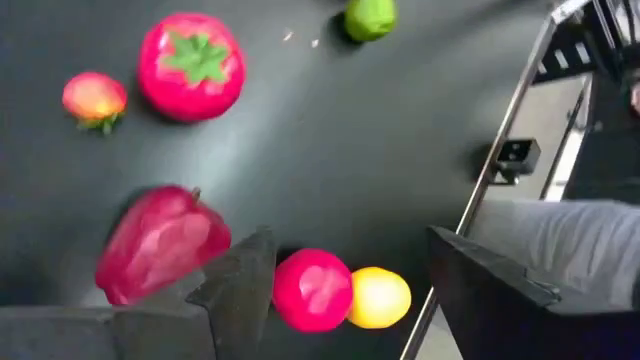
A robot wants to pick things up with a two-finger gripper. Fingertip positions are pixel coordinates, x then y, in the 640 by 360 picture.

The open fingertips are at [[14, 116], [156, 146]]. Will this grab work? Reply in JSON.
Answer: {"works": false, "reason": "slips"}

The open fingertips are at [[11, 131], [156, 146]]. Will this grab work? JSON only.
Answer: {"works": false, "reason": "slips"}

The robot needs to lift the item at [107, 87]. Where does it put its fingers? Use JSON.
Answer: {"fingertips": [[52, 116], [142, 93]]}

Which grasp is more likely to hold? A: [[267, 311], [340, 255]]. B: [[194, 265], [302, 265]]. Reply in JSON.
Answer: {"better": "A", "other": "finger_hits_object"}

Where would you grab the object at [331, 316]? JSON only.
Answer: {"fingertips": [[279, 334], [334, 242]]}

